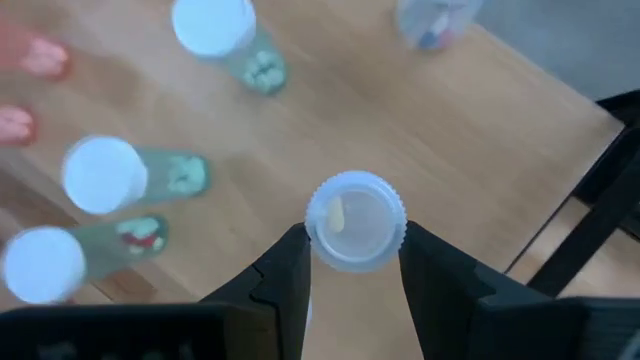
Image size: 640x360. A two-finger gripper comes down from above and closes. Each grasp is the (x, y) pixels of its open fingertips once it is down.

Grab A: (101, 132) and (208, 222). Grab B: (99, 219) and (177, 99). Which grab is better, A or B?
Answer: A

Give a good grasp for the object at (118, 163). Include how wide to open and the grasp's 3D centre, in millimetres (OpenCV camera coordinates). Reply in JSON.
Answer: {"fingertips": [[150, 223], [151, 123]], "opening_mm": 43, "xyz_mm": [-76, -3, 139]}

